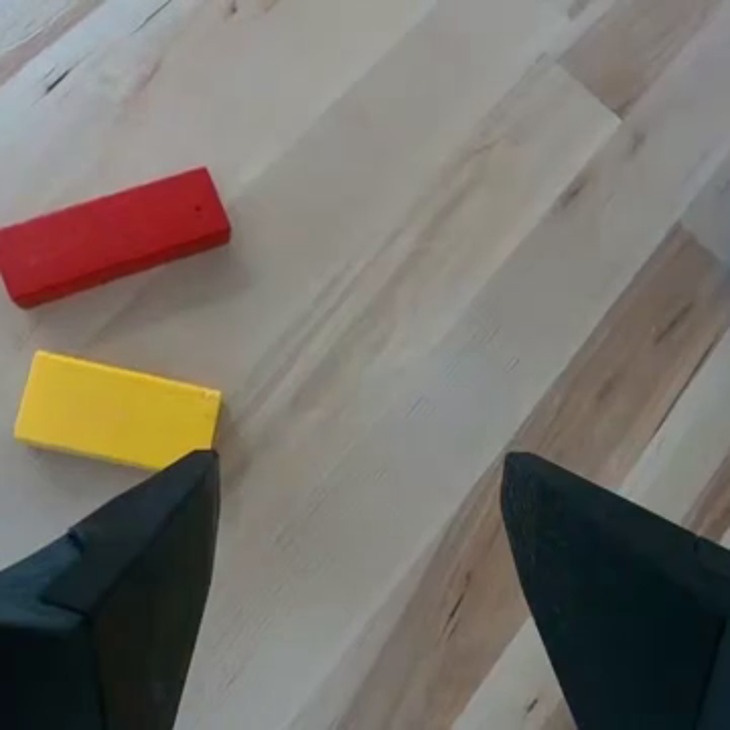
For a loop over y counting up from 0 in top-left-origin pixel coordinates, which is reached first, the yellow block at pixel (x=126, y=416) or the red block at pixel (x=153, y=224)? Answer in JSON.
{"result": "the red block"}

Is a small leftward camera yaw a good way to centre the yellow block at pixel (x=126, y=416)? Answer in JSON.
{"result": "yes"}

